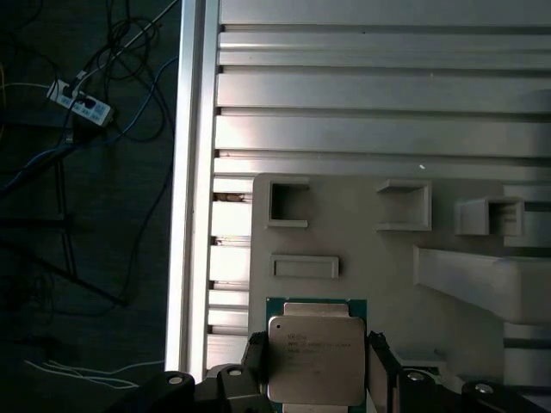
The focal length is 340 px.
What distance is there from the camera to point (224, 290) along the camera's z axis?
31.0 centimetres

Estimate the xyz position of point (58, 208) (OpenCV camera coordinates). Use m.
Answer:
(-0.749, -0.015, 1.179)

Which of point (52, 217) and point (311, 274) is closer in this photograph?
point (311, 274)

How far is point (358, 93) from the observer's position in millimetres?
309

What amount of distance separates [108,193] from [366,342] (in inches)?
48.12

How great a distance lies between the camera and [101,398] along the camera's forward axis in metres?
1.164

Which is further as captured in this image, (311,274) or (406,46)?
(406,46)

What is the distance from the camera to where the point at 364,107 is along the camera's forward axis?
1.011 feet

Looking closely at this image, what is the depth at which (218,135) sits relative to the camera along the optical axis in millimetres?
315

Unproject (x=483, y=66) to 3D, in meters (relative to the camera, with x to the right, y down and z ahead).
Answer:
(0.189, -0.132, 0.304)

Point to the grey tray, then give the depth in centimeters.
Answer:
(362,250), 29.5 centimeters

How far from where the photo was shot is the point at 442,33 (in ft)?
1.008

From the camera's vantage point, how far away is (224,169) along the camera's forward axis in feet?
1.028

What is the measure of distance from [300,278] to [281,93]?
168 mm

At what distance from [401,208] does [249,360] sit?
0.215 m

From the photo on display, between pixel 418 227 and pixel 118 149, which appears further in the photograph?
pixel 118 149

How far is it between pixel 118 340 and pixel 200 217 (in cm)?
106.9

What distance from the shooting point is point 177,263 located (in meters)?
0.308
